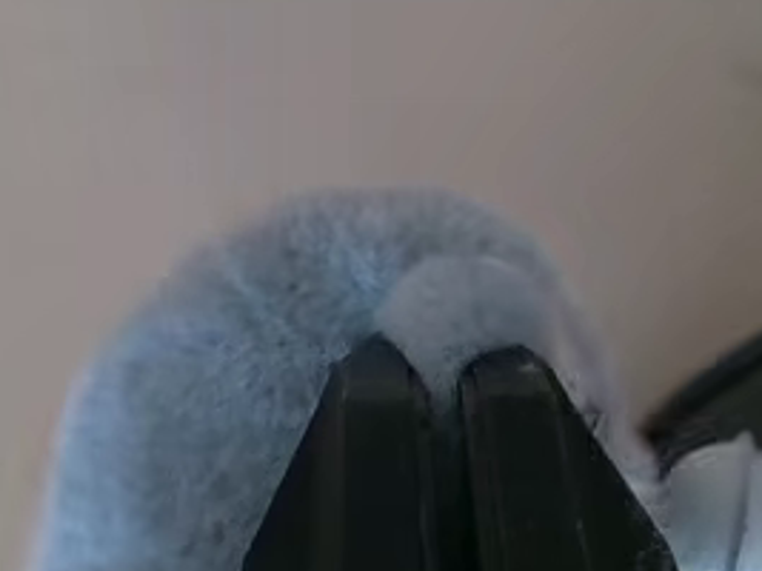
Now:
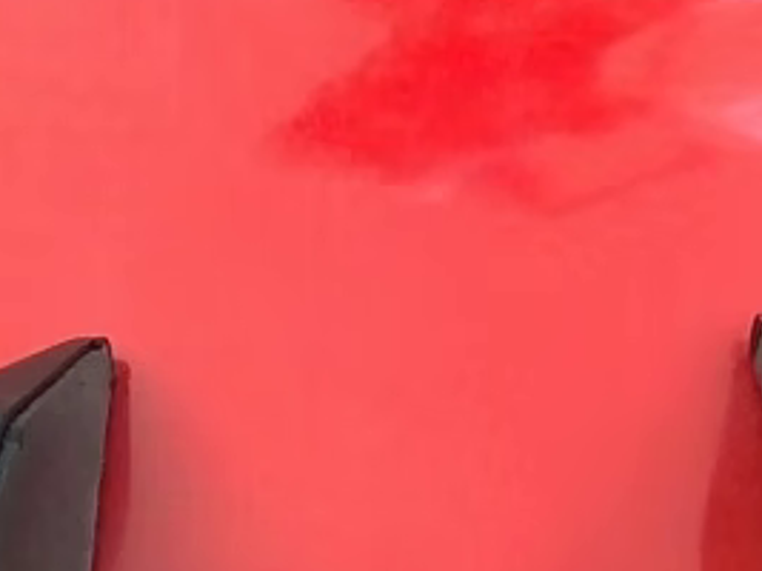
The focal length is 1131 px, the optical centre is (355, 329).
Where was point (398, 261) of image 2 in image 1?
out of view
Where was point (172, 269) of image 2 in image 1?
out of view
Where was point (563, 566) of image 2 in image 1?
out of view
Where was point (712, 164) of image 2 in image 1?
out of view
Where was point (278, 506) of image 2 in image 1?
out of view
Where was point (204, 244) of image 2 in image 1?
out of view
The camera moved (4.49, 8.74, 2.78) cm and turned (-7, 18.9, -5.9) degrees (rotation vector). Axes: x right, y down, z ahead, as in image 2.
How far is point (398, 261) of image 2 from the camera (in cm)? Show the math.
In image 1: out of view, so can't triangulate
Estimated depth: about 13.5 cm
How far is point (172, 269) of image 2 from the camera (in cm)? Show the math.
In image 1: out of view, so can't triangulate
Estimated depth: about 13.6 cm
